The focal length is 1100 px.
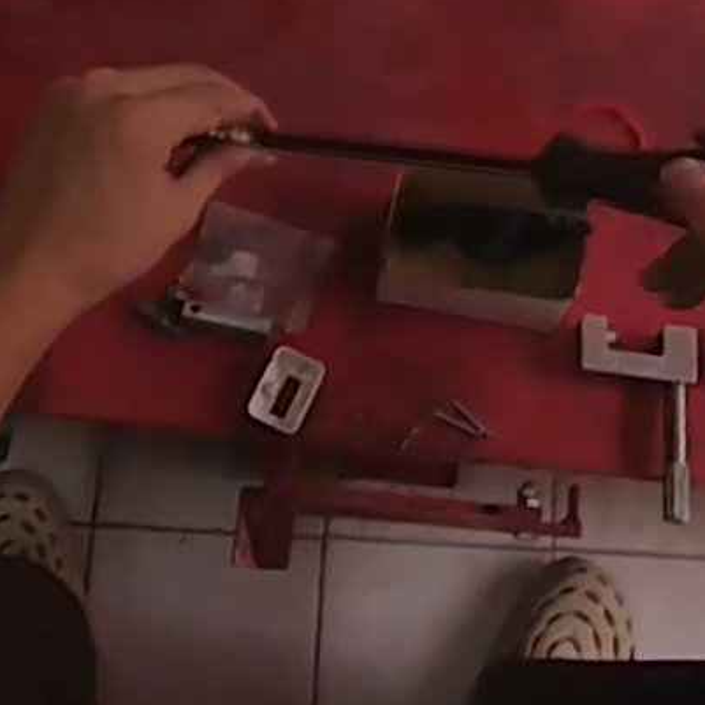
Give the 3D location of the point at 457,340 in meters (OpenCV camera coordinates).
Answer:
(0.078, -0.009, 0.814)

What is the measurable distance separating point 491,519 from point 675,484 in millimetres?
134

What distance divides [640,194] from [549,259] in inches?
14.94

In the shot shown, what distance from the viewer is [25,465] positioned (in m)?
0.93

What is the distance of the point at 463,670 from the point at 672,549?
211mm

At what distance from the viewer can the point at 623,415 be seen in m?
0.80

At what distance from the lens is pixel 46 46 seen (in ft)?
2.72

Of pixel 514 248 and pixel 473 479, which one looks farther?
pixel 473 479

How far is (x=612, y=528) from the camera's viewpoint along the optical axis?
97.0 centimetres

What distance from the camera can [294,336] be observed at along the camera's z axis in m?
0.81

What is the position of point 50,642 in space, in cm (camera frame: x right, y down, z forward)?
(-16.9, 16.2, 61.6)

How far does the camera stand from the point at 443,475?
0.90 metres

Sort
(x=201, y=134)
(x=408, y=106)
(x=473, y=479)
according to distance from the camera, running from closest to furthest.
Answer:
(x=201, y=134)
(x=408, y=106)
(x=473, y=479)

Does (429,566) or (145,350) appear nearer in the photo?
(145,350)

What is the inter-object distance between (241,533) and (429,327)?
208 millimetres

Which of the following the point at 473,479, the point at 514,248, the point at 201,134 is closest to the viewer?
the point at 201,134

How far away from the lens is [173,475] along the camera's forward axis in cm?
90.7

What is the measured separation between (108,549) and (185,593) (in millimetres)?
74

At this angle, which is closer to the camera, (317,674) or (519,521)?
(519,521)

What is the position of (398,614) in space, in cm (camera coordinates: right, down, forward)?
(3.8, 21.8, 92.5)

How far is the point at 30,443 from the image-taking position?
945 millimetres

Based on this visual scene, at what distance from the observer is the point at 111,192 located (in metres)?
0.43

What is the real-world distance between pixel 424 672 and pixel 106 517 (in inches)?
11.48
